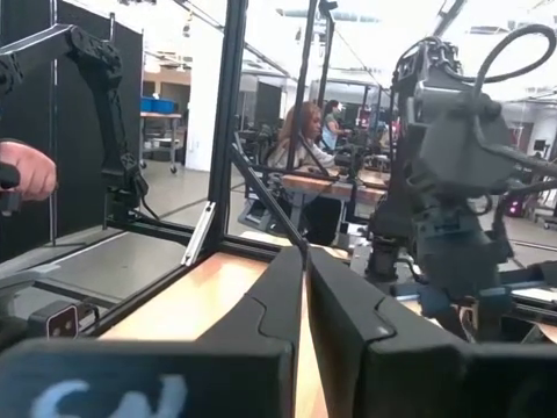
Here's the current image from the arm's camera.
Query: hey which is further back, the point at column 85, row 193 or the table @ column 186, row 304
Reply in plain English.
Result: Of the point at column 85, row 193 and the table @ column 186, row 304, the camera is farther from the point at column 85, row 193.
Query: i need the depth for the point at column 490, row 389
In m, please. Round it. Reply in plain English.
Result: Seen from the camera, the point at column 490, row 389 lies at a depth of 0.04 meters.
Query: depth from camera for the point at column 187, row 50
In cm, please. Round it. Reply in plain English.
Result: The z-distance from the camera to the point at column 187, row 50 is 448 centimeters.
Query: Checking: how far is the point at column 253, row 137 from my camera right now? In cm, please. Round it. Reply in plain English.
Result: The camera sees the point at column 253, row 137 at a depth of 257 centimeters.
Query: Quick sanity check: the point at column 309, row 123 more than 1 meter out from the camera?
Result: yes
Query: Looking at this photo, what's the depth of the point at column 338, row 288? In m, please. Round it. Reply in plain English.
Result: From the lens, the point at column 338, row 288 is about 0.08 meters away.
